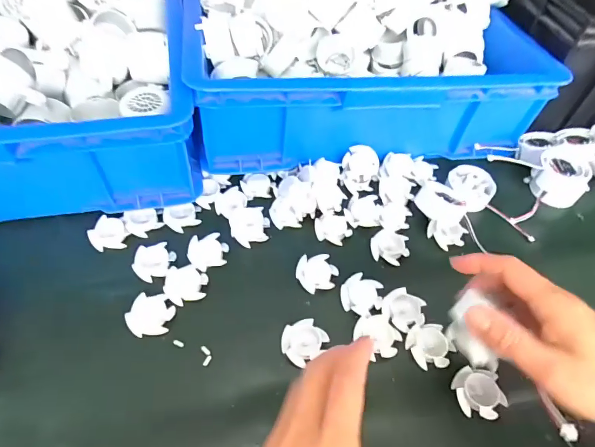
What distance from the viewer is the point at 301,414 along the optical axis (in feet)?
0.72

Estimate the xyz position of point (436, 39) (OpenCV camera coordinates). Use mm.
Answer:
(185, -243, 520)

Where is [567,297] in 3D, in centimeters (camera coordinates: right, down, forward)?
(17.2, 4.7, 25.0)

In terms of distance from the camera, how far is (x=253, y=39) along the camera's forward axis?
50.2cm

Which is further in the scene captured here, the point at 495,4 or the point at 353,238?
the point at 495,4

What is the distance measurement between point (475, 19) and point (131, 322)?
0.55m

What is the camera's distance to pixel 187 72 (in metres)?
0.38

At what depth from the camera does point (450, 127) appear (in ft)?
1.69

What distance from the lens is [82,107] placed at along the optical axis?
475mm

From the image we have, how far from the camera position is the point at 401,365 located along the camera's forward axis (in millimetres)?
348

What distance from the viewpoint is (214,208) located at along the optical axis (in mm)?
447

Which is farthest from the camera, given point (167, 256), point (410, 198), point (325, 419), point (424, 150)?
point (424, 150)

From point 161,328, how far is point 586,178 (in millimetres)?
475

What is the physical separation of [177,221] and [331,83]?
0.716 feet

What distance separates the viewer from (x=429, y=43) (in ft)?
1.72

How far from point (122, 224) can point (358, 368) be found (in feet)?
1.00

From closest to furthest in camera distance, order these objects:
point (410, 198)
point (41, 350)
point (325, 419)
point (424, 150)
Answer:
point (325, 419)
point (41, 350)
point (410, 198)
point (424, 150)

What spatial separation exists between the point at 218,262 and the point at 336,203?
14.7cm

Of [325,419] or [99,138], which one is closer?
[325,419]

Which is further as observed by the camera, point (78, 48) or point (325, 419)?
point (78, 48)

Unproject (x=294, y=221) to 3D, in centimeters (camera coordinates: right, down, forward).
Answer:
(-0.4, -0.2, 44.3)

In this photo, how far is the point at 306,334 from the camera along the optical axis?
354 mm

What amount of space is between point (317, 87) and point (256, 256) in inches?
7.24
